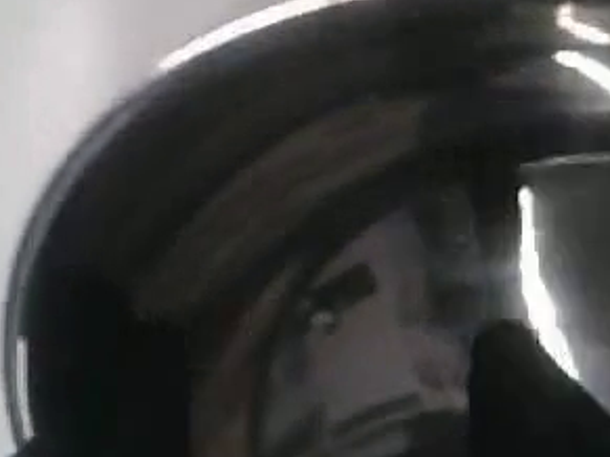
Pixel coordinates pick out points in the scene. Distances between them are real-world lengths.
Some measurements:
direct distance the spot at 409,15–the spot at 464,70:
1.1 centimetres
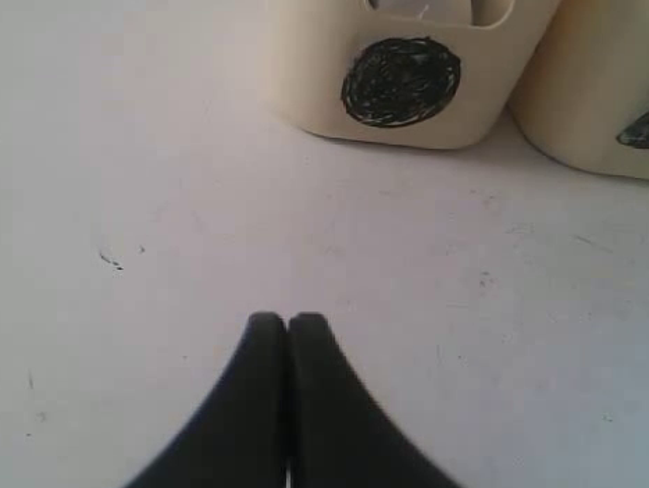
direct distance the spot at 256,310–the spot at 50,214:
11.0 centimetres
